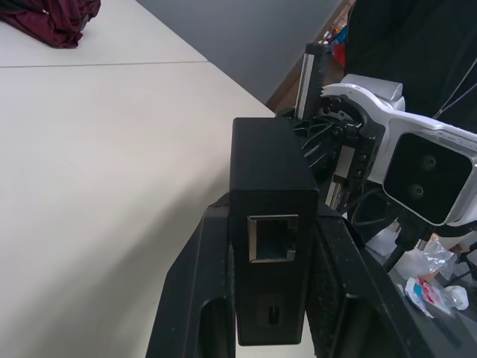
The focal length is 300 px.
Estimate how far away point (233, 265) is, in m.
0.070
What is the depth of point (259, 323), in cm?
8.2
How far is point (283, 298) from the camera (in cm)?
7.7
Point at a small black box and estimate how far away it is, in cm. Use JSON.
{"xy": [270, 224], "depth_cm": 6.9}
